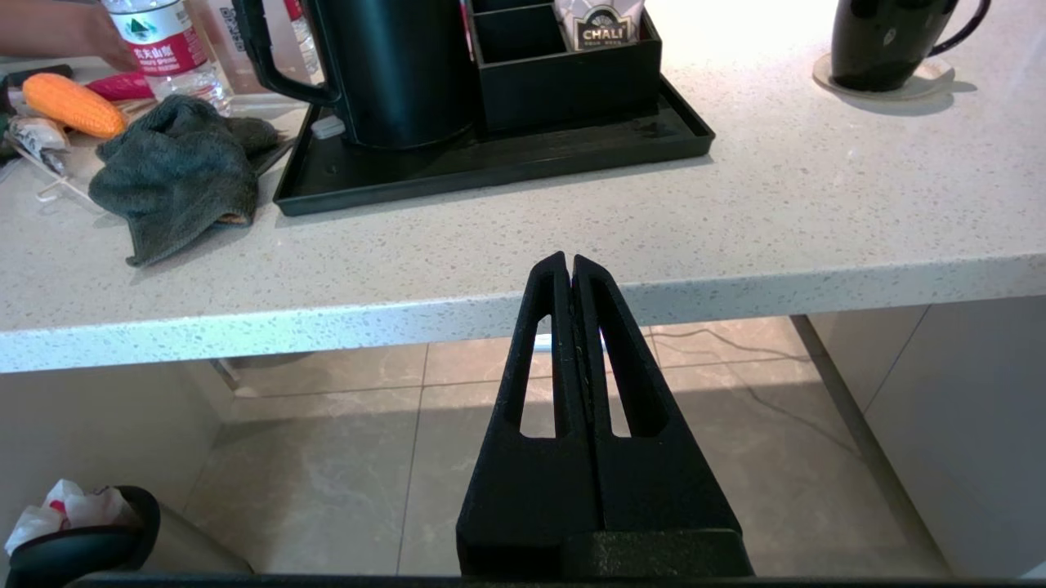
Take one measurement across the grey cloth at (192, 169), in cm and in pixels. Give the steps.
True span ~ 15.0 cm
Edge pixels: (115, 213), (271, 125)
Apparent span = sqrt((271 - 115)**2 + (213 - 125)**2) = 179 px
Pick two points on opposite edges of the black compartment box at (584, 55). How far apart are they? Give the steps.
True span ~ 16.3 cm
Edge pixels: (477, 66), (661, 48)
Apparent span = sqrt((661 - 477)**2 + (66 - 48)**2) = 185 px
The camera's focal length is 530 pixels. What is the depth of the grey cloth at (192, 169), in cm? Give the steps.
Distance = focal length * true span / apparent span = 530 * 15.0 / 179 = 44.4 cm
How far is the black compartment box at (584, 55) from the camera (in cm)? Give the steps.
Distance = focal length * true span / apparent span = 530 * 16.3 / 185 = 46.7 cm
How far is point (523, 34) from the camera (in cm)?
51.2
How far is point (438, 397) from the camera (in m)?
1.351
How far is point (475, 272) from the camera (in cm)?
35.7
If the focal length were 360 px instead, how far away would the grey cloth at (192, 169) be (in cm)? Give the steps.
Distance = focal length * true span / apparent span = 360 * 15.0 / 179 = 30.2 cm
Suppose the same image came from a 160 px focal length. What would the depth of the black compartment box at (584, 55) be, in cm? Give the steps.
Distance = focal length * true span / apparent span = 160 * 16.3 / 185 = 14.1 cm
